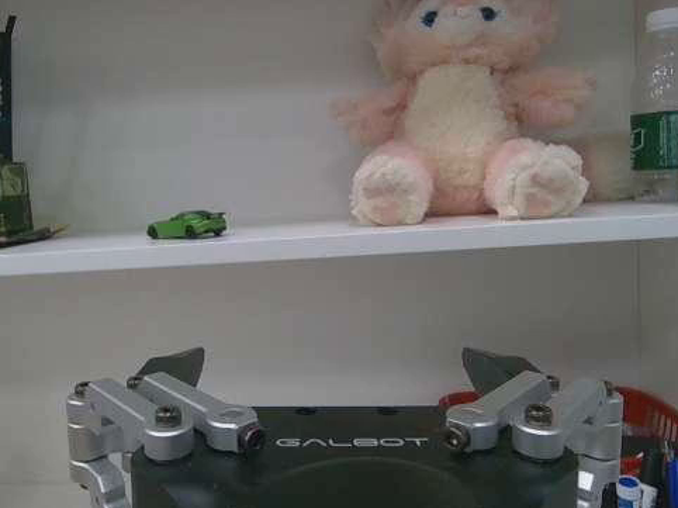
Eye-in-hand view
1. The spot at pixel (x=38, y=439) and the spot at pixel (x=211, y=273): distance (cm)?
My estimate is 34.4 cm.
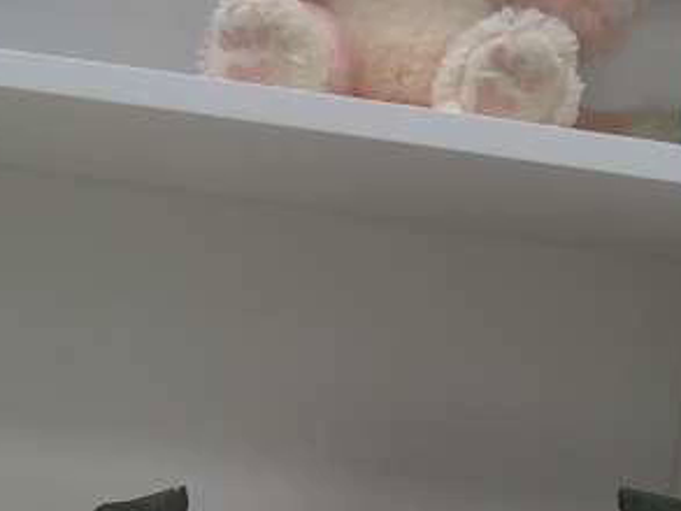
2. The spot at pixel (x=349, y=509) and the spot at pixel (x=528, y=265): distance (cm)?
My estimate is 21.5 cm.
